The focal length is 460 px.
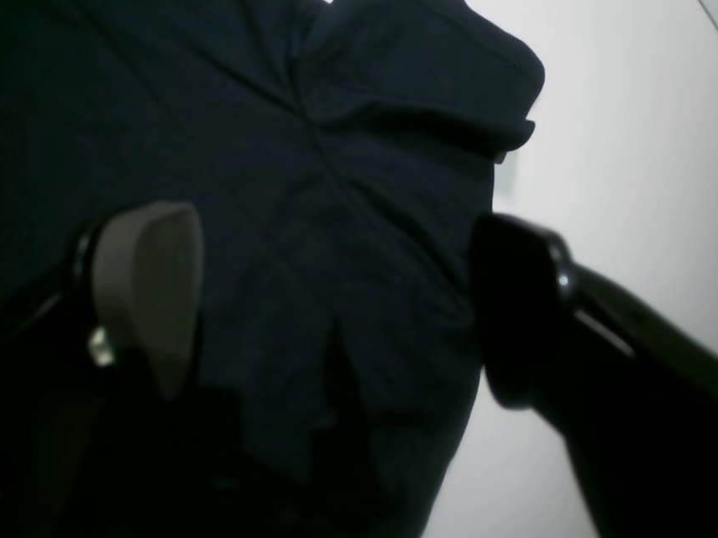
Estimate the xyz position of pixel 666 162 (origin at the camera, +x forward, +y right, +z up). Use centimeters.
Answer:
(36.6, 23.4, 8.2)

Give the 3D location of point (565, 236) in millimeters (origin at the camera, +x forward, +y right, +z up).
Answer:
(325, 140, 22)

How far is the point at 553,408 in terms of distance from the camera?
7.7 centimetres

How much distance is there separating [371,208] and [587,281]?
20.2 cm

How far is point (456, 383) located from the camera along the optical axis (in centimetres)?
28.5

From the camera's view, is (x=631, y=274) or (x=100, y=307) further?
(x=631, y=274)

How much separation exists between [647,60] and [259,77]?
30.1 centimetres

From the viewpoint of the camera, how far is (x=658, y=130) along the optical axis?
1.194 ft

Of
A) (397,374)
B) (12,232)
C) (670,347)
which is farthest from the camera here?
(397,374)

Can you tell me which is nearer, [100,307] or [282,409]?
[100,307]

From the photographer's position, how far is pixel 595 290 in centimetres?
7.1

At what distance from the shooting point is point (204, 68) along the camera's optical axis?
0.762 ft

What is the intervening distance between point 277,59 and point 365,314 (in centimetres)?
15.0

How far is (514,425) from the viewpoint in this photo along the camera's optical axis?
302 millimetres

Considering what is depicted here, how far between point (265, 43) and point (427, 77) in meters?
0.100

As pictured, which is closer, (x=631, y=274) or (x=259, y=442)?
(x=259, y=442)

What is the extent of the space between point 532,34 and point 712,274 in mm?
240

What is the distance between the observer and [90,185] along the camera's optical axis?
20.9cm

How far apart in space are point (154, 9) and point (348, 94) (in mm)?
109

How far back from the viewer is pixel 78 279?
64 millimetres

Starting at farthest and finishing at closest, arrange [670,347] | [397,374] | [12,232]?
1. [397,374]
2. [12,232]
3. [670,347]

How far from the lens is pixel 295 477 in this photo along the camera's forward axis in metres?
0.245

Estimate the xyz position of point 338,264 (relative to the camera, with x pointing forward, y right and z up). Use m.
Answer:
(0.260, -0.012, 0.002)
